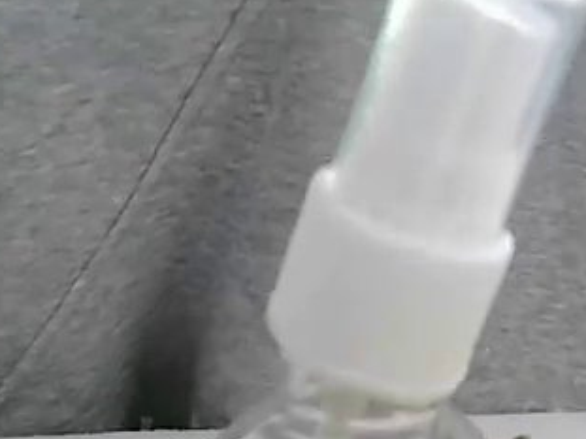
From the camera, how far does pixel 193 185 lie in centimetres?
30.4

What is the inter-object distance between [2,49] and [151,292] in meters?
0.098

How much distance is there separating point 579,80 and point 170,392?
193 millimetres

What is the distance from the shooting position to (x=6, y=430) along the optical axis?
32.5 cm

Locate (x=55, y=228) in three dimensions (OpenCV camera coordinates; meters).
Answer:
(-0.084, 0.004, 0.303)

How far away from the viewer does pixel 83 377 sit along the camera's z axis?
0.324 meters

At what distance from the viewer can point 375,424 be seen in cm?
9.3

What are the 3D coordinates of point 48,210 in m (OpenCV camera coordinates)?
(-0.086, -0.003, 0.301)

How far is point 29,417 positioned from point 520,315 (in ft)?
0.639

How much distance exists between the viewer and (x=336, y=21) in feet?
0.947

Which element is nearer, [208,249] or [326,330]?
[326,330]

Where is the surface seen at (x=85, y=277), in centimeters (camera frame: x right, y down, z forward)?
(-7.6, 2.1, 31.1)

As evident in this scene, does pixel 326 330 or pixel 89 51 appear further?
pixel 89 51

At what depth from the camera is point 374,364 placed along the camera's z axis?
88 millimetres

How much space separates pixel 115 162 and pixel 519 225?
0.149 meters

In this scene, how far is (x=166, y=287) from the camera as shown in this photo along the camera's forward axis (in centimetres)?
31.7

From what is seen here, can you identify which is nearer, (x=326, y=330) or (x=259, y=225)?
(x=326, y=330)

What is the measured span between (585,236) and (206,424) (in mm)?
164

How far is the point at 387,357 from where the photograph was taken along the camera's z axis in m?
0.088

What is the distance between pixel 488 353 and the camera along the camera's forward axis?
33.4 centimetres
